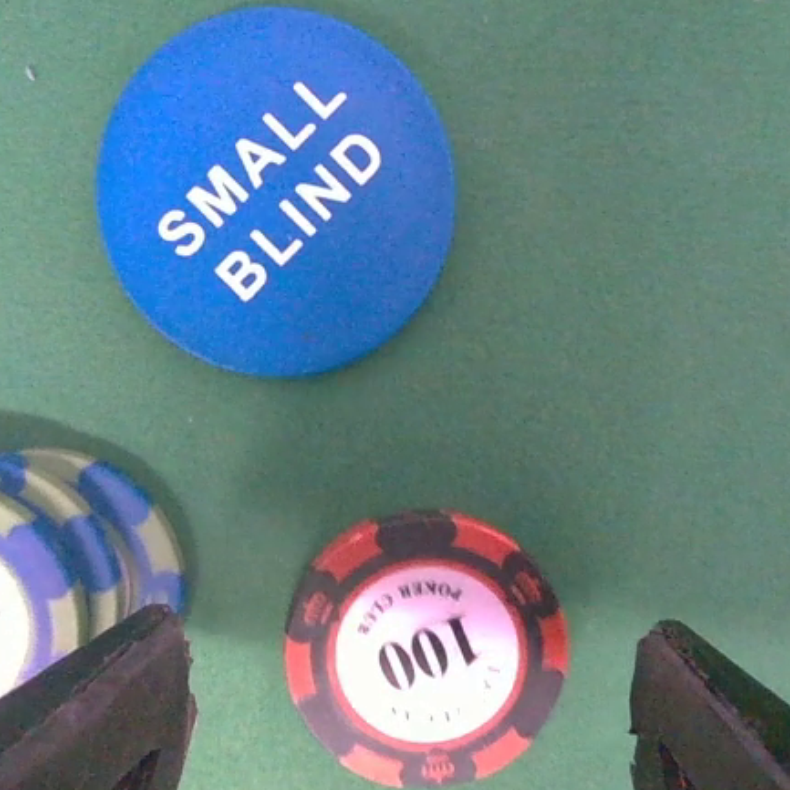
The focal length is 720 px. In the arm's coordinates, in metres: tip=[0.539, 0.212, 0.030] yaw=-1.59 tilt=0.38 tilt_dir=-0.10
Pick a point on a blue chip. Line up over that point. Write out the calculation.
Blue chip: pixel (278, 174)
Where the gripper would land: (418, 641)
Gap right in the picture ≈ -0.019 m
Gap up in the picture ≈ 0.064 m
Picture right, in the arm's axes = (cos(yaw), sin(yaw)) = (cos(-1.59), sin(-1.59)) = (-0.019, -1.000)
Picture up, in the arm's axes = (-sin(yaw), cos(yaw)) = (1.000, -0.019)
Move = gap right × picture right + gap up × picture up = -0.019 × (-0.019, -1.000) + 0.064 × (1.000, -0.019) = (0.064, 0.018) m
Target = tip + move = (0.539, 0.212) + (0.064, 0.018) = (0.603, 0.230) m
Length of the move = √(0.064² + 0.018²) = 0.066 m
Lined up before the move (within 0.02 m)? 0.066 ≥ 0.02, so no
